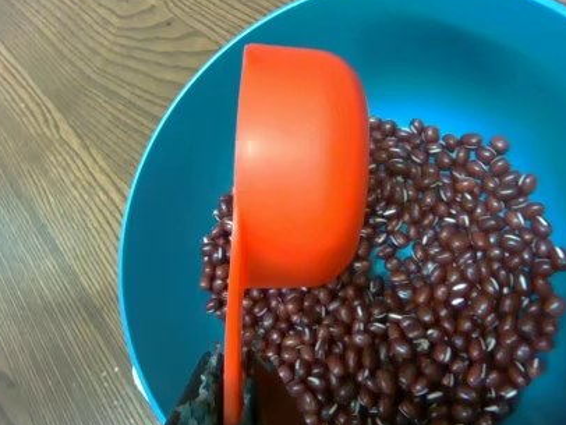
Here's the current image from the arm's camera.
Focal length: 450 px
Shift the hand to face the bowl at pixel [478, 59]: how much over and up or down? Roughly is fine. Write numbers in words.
Eight centimetres to the right, then five centimetres up
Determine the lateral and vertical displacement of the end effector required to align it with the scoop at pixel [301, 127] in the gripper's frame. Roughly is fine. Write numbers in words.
One centimetre to the right, then five centimetres up
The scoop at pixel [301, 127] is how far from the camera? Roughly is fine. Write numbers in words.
Nine centimetres
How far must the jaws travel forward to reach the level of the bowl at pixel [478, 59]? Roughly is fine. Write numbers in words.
Nine centimetres
